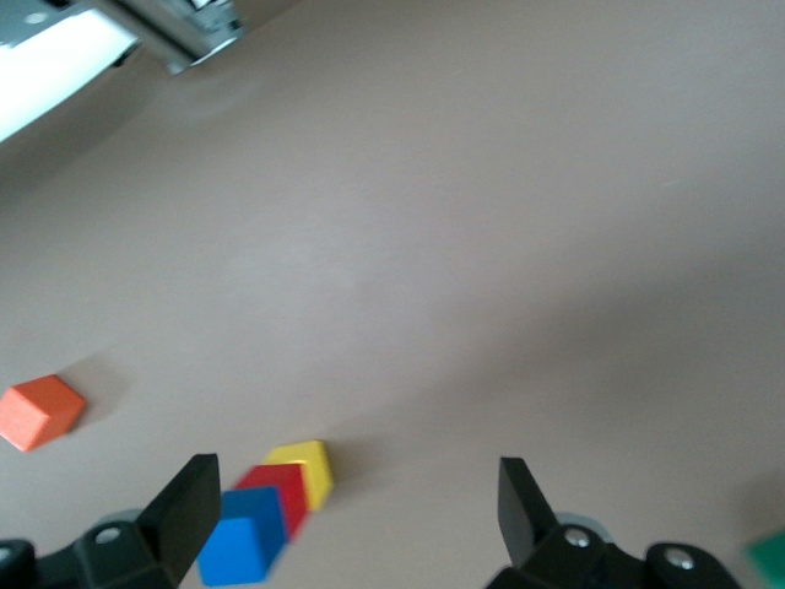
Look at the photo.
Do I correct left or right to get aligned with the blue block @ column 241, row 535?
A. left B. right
A. left
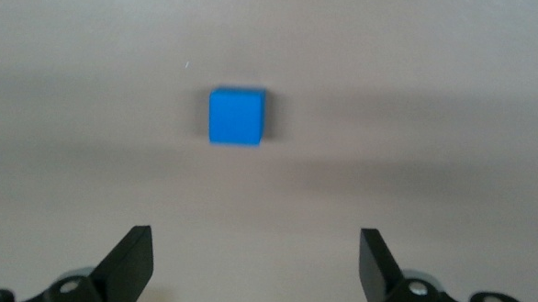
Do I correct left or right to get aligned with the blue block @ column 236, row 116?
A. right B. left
B. left
